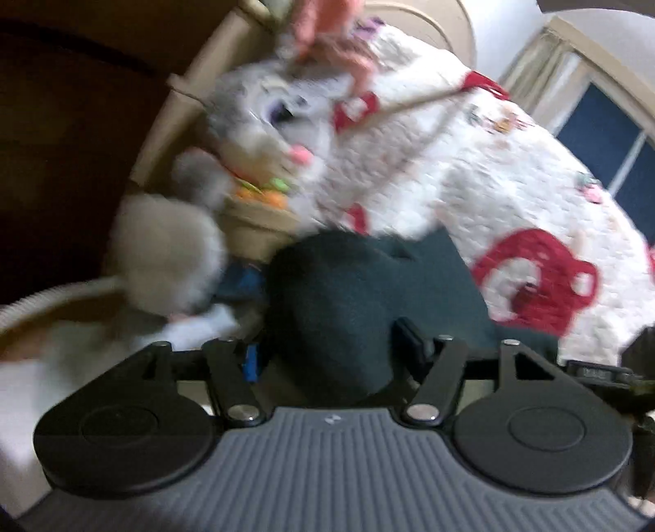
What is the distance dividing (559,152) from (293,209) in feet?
1.514

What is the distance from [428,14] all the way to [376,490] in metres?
1.247

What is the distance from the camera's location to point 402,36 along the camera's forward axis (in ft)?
1.757

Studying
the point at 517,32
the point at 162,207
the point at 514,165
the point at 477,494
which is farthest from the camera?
the point at 517,32

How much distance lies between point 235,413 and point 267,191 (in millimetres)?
278

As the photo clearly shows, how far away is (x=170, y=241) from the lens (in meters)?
0.222

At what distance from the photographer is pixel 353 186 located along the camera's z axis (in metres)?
0.494

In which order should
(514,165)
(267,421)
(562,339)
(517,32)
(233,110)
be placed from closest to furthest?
(267,421) < (233,110) < (562,339) < (514,165) < (517,32)

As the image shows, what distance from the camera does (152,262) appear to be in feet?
0.708

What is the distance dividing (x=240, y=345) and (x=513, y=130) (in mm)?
537

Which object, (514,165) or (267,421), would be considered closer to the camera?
(267,421)

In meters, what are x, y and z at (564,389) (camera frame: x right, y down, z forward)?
(0.061, 0.034, 0.057)

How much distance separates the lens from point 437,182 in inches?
17.33

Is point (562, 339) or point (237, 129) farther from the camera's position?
point (562, 339)

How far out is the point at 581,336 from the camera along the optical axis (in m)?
0.343

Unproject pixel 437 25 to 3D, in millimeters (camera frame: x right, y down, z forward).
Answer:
(414, -890, 885)

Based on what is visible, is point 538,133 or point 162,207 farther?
point 538,133

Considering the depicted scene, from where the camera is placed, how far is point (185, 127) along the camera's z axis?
1.204ft

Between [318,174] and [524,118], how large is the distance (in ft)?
1.303

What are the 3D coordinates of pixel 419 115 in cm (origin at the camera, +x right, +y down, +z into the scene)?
(15.1, -23.7, 46.6)

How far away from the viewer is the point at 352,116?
453 millimetres

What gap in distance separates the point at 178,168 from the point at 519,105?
235.7cm

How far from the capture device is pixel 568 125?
169.7 centimetres
